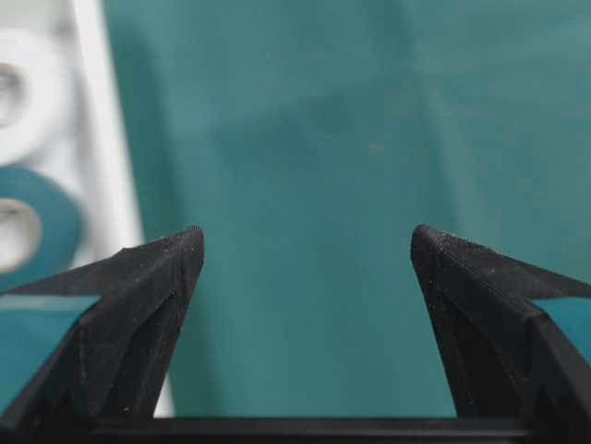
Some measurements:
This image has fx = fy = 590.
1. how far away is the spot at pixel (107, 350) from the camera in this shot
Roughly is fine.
It's 11 centimeters away.
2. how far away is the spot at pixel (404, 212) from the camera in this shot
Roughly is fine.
It's 28 centimeters away.
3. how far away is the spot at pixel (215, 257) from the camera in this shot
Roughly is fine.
It's 29 centimeters away.
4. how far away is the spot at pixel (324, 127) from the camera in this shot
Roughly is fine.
It's 30 centimeters away.
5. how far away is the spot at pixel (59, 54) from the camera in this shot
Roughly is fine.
It's 32 centimeters away.
